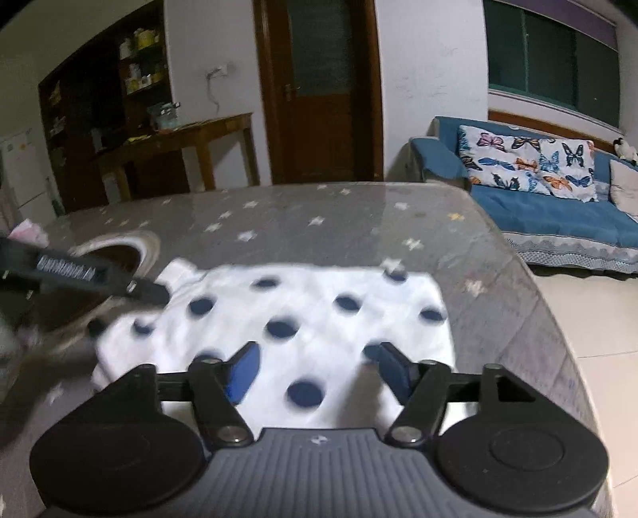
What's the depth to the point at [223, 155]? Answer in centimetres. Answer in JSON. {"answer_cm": 216}
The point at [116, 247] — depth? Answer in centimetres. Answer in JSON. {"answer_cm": 41}
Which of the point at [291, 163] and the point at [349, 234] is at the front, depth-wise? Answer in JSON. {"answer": "point at [349, 234]"}
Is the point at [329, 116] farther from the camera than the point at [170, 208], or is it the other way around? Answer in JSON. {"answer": "point at [329, 116]"}
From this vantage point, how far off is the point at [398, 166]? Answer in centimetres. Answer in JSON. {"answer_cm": 199}
